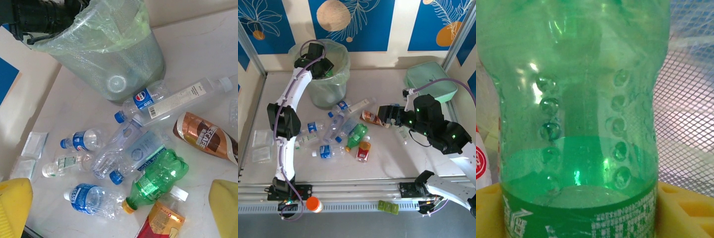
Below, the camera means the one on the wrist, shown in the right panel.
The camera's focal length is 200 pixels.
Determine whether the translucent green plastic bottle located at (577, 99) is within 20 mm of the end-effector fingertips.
Nope

